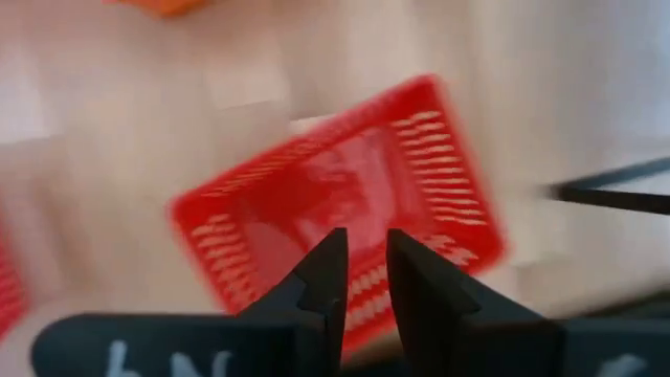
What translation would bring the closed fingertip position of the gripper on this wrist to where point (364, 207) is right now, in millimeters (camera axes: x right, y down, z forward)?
(10, -6, 129)

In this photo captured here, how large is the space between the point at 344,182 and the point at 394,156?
0.129 ft

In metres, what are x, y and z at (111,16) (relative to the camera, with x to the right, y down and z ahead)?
(-0.135, -0.104, 0.203)

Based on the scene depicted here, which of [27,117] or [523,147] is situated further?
[523,147]

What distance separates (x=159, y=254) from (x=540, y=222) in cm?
27.8

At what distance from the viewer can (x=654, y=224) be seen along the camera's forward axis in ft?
0.92

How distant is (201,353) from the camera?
3.5 cm

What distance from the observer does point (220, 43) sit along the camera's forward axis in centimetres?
21.3

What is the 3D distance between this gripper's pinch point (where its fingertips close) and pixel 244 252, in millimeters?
138

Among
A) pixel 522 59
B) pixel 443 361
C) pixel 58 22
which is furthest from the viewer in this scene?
pixel 522 59

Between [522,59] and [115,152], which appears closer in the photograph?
[115,152]

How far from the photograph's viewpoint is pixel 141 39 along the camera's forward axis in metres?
0.21

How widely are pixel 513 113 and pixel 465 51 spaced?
58 millimetres

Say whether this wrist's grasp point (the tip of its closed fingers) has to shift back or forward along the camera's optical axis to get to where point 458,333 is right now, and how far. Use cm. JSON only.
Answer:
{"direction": "back", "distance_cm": 5.0}

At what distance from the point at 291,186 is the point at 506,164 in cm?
16.0

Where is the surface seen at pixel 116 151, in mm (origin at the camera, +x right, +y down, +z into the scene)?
(-136, -24, 210)

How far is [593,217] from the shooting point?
27.0cm

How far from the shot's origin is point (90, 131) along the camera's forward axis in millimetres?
206

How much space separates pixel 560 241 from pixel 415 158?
0.14 m

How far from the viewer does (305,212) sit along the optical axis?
9.10 inches

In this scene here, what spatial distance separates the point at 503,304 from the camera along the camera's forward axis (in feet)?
0.20

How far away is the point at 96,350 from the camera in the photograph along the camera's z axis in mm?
34

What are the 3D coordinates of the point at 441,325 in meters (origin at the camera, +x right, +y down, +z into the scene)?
(0.021, 0.026, 0.065)

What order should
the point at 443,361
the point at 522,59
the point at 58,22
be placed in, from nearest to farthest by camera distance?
1. the point at 443,361
2. the point at 58,22
3. the point at 522,59

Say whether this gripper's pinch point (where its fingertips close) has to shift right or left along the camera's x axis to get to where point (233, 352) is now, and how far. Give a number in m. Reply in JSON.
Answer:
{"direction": "left", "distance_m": 0.021}

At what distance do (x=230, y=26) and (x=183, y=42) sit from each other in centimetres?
3.1
